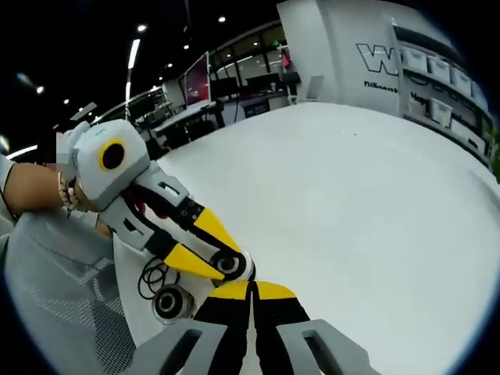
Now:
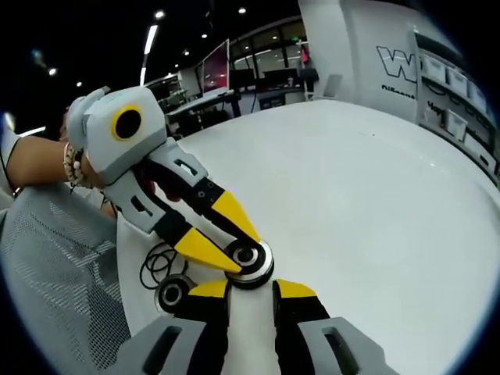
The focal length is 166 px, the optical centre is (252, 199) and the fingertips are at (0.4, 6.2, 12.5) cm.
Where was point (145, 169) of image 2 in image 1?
[133, 193]
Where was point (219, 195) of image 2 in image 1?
[199, 213]
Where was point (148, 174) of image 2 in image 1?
[136, 197]
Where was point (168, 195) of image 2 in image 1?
[157, 213]
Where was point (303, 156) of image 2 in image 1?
[284, 163]
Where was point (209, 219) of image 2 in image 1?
[194, 233]
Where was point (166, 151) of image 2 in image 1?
[150, 175]
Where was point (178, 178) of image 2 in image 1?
[163, 199]
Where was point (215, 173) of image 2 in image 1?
[197, 188]
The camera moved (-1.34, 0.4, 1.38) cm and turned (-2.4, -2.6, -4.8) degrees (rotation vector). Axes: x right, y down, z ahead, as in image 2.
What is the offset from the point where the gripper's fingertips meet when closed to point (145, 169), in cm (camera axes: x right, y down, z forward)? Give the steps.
In image 1: (133, 193)
Lens distortion: too large to triangulate
Depth ~ 13.5 cm
Right of the camera ~ -10.3 cm
Down from the camera ~ -2.9 cm
Offset = (right, down, depth) - fingertips = (-10.3, -2.9, 13.5) - (0.4, 6.2, 12.5) = (-10.7, -9.1, 1.0) cm
Between the fingers? no
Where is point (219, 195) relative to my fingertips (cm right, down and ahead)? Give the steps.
In image 1: (199, 213)
Lens distortion: too large to triangulate
Depth ~ 13.1 cm
Right of the camera = (x - centre x) * depth / focal length = (219 - 252) * 13.1 / 166 = -2.6 cm
Down from the camera = (y - centre y) * depth / focal length = (195 - 199) * 13.1 / 166 = -0.3 cm
Offset = (right, down, depth) - fingertips = (-2.6, -0.3, 13.1) - (0.4, 6.2, 12.5) = (-3.0, -6.5, 0.6) cm
Between the fingers? no
